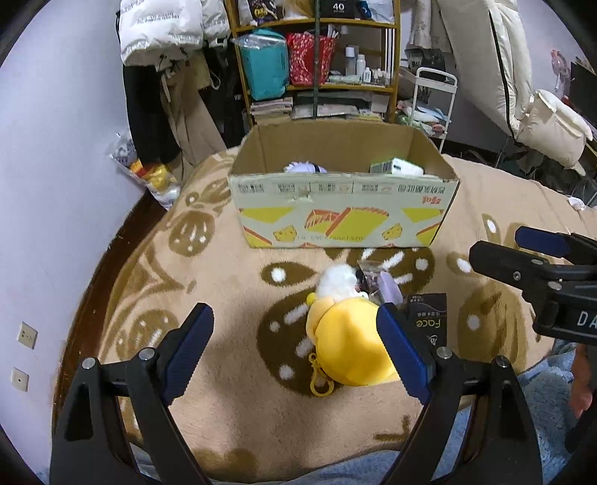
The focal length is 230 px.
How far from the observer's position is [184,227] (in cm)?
35.5

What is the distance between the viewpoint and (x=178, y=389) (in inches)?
2.50

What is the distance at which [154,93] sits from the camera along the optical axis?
63.3 cm

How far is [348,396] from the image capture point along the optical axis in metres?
0.186

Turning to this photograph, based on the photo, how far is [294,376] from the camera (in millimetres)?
201

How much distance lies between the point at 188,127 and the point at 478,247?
1090 millimetres

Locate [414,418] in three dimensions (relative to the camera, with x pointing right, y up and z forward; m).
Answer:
(0.121, -0.177, 0.158)

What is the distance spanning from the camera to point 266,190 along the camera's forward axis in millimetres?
216

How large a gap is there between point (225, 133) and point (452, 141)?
139.7cm

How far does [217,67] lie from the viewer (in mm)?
827

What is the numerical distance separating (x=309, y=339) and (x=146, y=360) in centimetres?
18.4

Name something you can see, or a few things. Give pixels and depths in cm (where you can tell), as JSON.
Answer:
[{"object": "cluttered shelf", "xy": [317, 60], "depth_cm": 68.7}, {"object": "tan patterned blanket", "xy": [231, 283], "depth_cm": 27.3}, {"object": "wall", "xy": [49, 168]}, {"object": "white trolley", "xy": [433, 100], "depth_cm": 83.2}, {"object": "yellow plush toy", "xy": [349, 344], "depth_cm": 17.5}]

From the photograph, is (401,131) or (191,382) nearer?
(191,382)

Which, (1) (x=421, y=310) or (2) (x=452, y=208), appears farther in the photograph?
(2) (x=452, y=208)

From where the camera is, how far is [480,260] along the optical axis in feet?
0.327

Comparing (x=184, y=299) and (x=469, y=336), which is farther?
(x=184, y=299)

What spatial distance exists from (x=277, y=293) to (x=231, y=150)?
41.6 cm

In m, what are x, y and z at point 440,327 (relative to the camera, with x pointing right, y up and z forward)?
(0.147, -0.086, 0.187)
